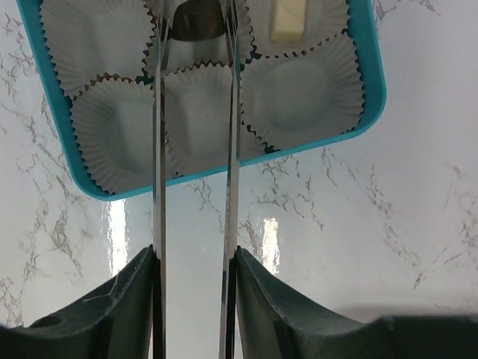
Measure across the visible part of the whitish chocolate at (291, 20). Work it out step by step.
True span ≈ 2.0 cm
Edges: (273, 19), (304, 22)
Span in pixels = √((304 − 273)² + (22 − 19)²) = 31 px
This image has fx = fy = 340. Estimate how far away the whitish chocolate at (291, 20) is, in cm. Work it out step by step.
Distance from the camera = focal length × true span ÷ span in pixels = 340 × 2.0 ÷ 31 = 21.9 cm
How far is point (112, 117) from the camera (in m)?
0.242
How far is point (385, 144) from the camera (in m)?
0.241
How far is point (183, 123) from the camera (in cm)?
24.2
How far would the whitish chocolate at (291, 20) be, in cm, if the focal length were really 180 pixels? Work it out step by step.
Distance from the camera = focal length × true span ÷ span in pixels = 180 × 2.0 ÷ 31 = 11.6 cm
